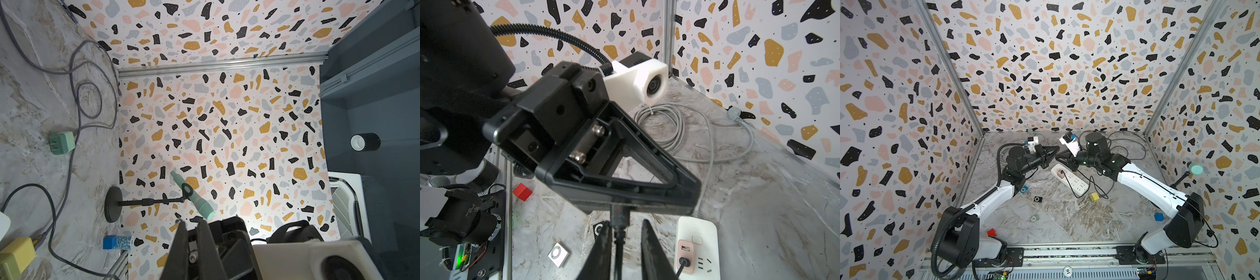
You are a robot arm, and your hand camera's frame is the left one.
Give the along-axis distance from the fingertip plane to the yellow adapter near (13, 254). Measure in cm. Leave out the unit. 9.1
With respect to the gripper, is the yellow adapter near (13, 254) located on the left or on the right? left
